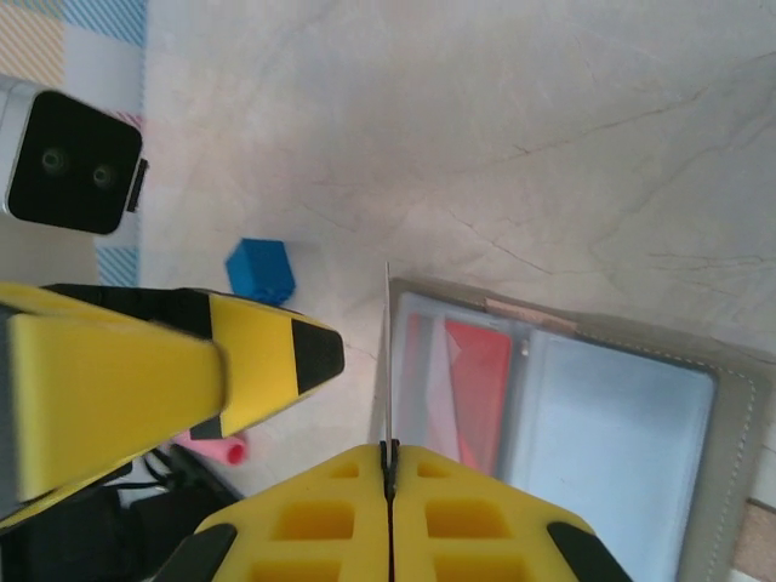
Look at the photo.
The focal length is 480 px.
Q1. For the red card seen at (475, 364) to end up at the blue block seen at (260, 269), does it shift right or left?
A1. Left

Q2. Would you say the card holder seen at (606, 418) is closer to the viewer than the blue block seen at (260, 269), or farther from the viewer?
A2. Closer

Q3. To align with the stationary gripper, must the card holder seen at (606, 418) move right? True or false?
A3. False

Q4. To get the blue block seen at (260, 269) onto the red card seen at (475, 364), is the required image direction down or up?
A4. Down

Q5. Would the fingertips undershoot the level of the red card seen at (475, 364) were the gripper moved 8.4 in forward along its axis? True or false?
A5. False

